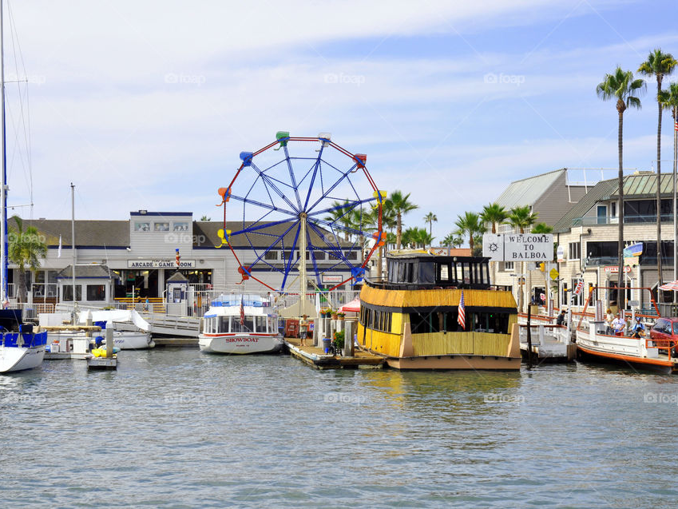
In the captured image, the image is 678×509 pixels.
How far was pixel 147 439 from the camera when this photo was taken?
79.1ft

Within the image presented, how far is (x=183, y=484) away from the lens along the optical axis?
19445 millimetres

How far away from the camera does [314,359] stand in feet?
134

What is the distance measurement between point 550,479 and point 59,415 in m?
16.1

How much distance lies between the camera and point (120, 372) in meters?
40.3

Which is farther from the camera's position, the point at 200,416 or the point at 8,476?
the point at 200,416

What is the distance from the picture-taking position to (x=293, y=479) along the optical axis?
1993 cm

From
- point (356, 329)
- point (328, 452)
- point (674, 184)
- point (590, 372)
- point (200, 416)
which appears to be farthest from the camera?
point (674, 184)

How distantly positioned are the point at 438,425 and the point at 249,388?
10622 millimetres

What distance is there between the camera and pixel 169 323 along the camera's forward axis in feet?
190

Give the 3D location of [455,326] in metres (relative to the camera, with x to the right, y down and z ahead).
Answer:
(5.21, 3.22, 38.69)

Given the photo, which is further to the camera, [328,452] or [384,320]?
[384,320]

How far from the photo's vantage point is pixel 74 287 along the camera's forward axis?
213ft

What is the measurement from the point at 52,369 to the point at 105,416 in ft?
47.6

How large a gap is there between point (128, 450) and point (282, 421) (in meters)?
5.61

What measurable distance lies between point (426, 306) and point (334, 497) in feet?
66.6

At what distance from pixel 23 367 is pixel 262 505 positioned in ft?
81.1

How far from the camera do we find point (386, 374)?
38245 millimetres

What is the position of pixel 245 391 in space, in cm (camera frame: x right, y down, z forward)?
(-364, 535, 3358)

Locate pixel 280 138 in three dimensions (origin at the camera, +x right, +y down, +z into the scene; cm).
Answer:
(-407, -809, 6027)

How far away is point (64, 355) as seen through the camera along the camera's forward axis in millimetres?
44588

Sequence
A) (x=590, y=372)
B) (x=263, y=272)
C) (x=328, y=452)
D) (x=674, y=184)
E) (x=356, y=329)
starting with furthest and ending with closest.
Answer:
(x=263, y=272) > (x=674, y=184) > (x=356, y=329) > (x=590, y=372) > (x=328, y=452)

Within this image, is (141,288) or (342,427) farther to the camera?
(141,288)
